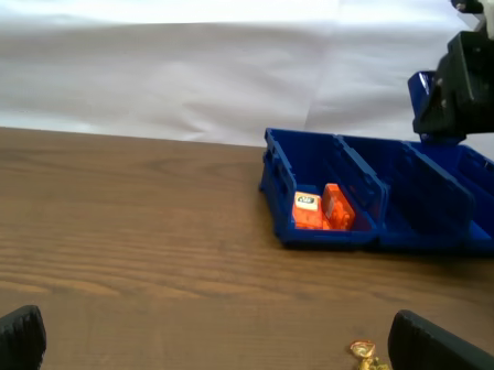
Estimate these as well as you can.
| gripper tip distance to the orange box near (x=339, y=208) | 32.9 cm. |
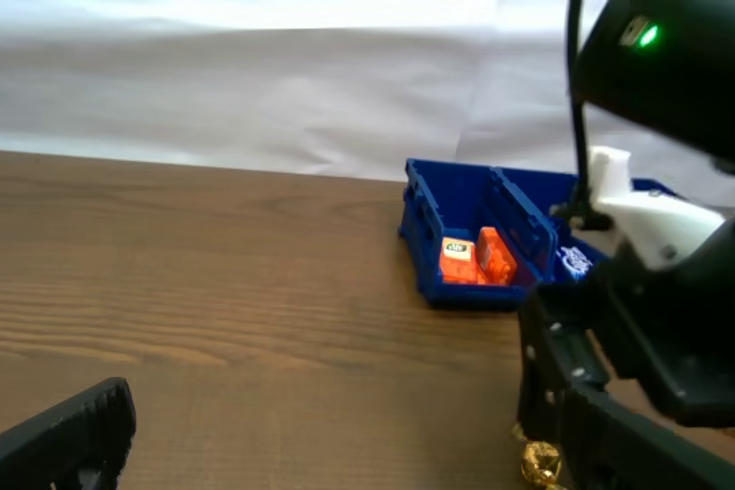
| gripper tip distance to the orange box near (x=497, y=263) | 32.8 cm. |
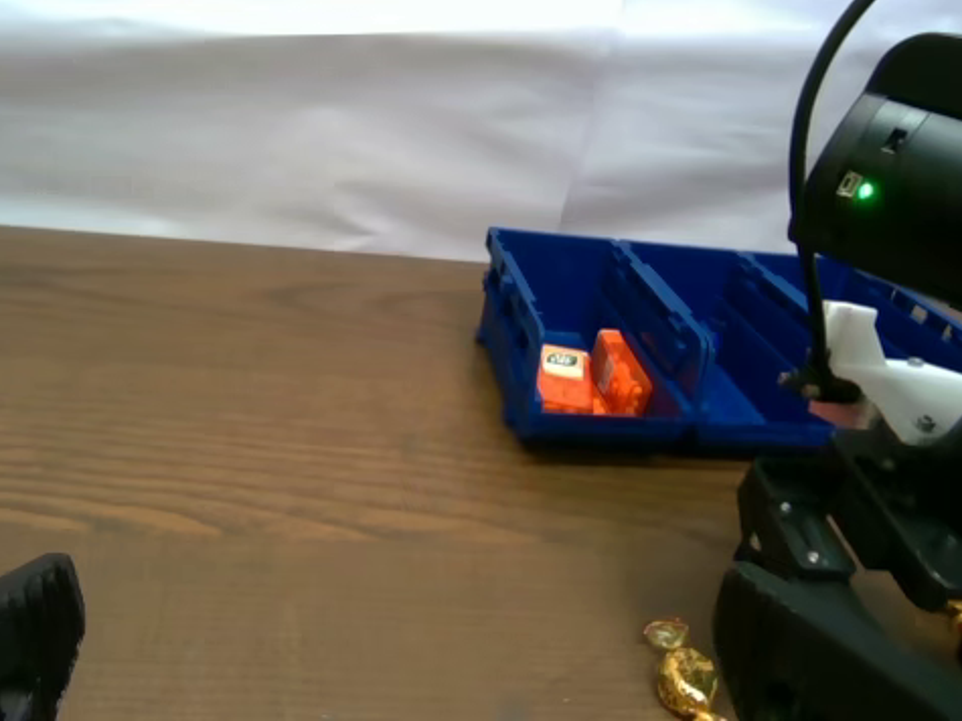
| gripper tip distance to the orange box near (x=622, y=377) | 32.9 cm. |
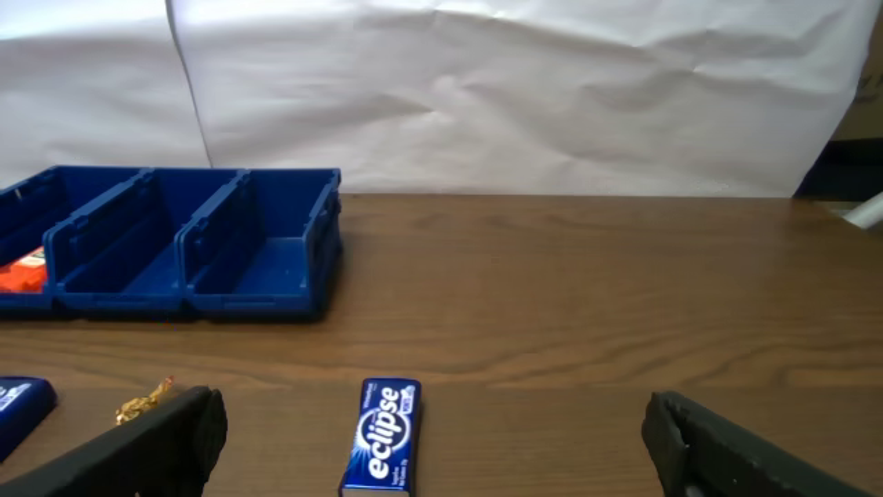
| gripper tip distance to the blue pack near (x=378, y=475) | 16.4 cm. |
